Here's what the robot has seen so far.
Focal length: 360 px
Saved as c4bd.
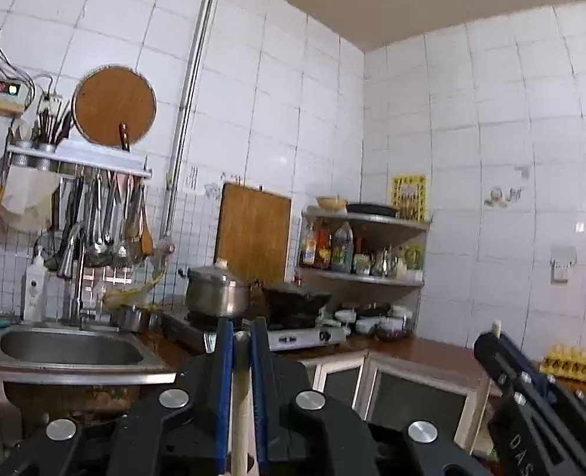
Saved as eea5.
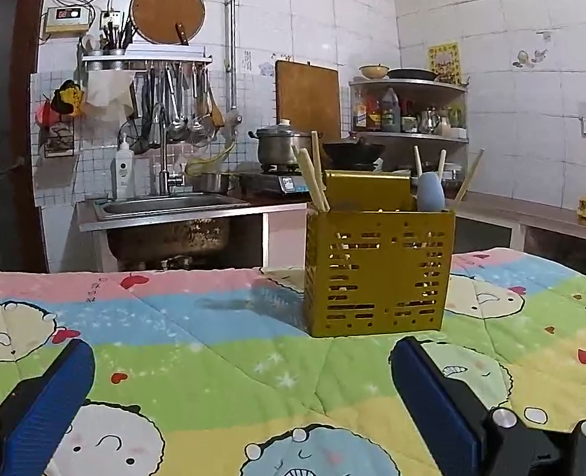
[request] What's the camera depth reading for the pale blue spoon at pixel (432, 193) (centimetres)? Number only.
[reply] 38
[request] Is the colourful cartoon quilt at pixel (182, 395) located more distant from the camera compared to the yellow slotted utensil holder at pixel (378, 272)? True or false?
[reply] false
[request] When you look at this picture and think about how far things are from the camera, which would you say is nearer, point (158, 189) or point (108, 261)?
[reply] point (108, 261)
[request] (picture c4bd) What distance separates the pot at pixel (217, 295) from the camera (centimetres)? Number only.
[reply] 125
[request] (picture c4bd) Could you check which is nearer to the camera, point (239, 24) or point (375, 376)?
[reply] point (375, 376)
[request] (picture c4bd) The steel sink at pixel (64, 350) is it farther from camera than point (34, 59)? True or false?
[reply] false
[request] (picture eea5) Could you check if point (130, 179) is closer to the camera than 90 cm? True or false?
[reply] false
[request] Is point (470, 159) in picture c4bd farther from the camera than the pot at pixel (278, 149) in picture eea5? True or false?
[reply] true
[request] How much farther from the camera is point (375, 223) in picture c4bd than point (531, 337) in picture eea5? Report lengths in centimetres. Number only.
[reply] 167
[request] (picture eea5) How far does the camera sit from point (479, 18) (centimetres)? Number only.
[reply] 173
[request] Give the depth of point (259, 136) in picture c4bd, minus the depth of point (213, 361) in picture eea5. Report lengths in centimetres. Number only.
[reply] 154
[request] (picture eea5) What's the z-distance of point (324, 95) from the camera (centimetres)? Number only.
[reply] 197
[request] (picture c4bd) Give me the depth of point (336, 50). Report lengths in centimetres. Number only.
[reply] 229
